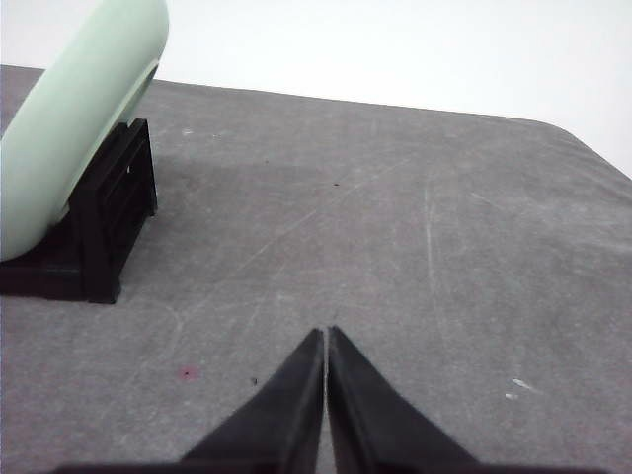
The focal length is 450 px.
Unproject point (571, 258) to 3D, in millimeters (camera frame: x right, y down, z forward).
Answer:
(214, 19, 389)

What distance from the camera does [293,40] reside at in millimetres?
645

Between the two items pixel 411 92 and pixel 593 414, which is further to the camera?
pixel 411 92

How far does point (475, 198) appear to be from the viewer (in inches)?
18.22

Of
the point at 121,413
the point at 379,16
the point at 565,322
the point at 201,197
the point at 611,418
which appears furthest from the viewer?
the point at 379,16

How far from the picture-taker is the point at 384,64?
66.4cm

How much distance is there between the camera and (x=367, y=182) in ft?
1.532

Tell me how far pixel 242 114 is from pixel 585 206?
1.386 feet

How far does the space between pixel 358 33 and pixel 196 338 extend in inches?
20.84

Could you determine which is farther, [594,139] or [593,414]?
[594,139]

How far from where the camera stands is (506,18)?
2.072 ft

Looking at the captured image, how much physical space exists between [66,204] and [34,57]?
0.550 meters

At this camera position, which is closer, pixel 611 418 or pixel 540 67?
pixel 611 418

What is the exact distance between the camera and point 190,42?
0.642 m

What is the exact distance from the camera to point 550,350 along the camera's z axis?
29.3cm

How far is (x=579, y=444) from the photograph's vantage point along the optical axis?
237 mm

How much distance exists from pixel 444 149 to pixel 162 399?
45.9cm

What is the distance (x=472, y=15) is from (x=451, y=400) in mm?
569

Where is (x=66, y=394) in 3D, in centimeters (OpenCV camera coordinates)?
(-13.0, 8.0, 22.6)

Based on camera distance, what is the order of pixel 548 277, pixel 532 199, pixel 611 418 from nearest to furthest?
1. pixel 611 418
2. pixel 548 277
3. pixel 532 199

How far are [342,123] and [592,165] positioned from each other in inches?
13.12

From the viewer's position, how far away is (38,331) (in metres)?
0.256

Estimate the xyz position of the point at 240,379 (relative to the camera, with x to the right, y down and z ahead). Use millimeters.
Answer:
(-46, 79, 245)
